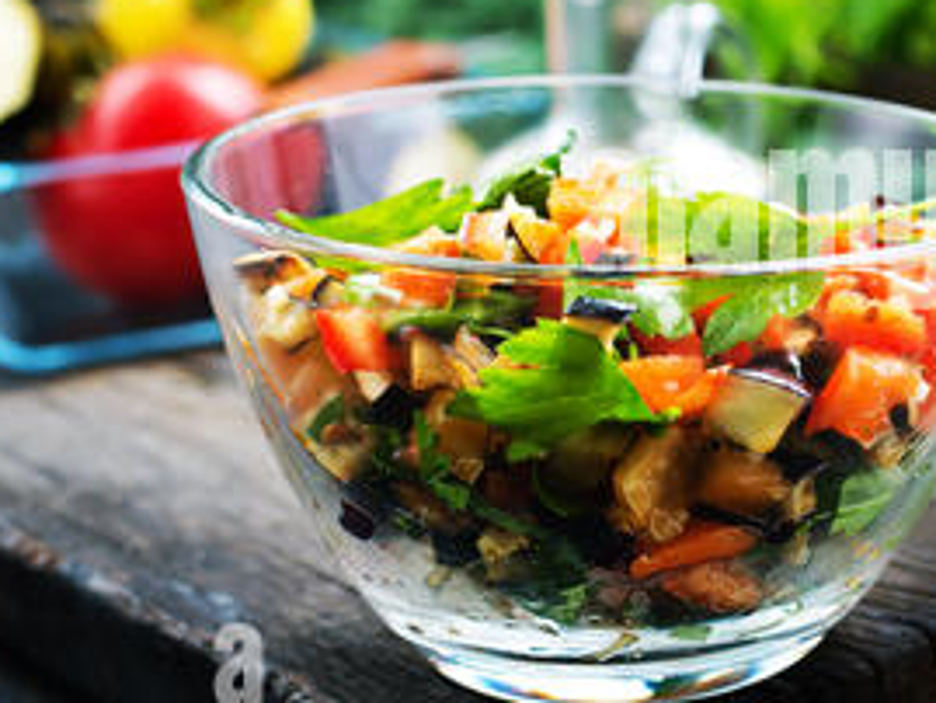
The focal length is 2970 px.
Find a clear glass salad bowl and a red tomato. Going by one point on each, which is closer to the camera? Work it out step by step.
Clear glass salad bowl: pixel (610, 356), depth: about 53.1 cm
Red tomato: pixel (140, 203), depth: about 80.9 cm
Comparison: 53.1 < 80.9
Closer: clear glass salad bowl
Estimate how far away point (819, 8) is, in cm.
92.1
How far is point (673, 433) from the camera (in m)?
0.54
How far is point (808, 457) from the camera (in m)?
0.55
